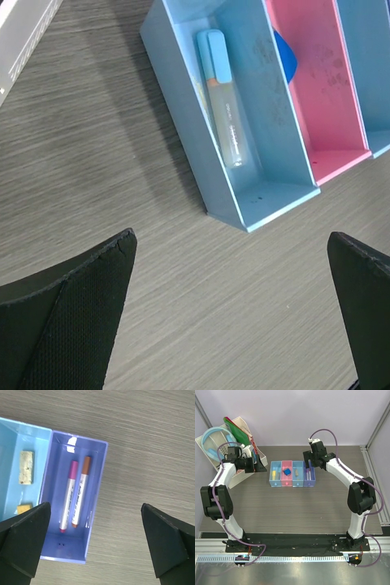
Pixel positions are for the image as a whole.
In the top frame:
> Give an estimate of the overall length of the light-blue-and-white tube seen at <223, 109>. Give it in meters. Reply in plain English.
around 0.11 metres
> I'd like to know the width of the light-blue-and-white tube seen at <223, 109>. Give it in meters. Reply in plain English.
My estimate is 0.02 metres.
